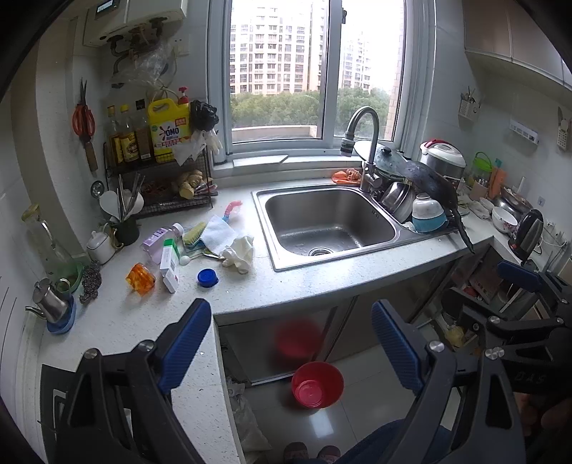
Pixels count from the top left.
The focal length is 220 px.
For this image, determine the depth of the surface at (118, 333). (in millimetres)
306

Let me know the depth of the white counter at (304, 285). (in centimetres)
43.9

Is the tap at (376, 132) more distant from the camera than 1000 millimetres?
no

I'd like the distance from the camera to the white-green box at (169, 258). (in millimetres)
409

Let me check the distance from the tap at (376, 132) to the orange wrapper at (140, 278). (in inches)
31.6

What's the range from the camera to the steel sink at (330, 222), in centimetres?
88.2

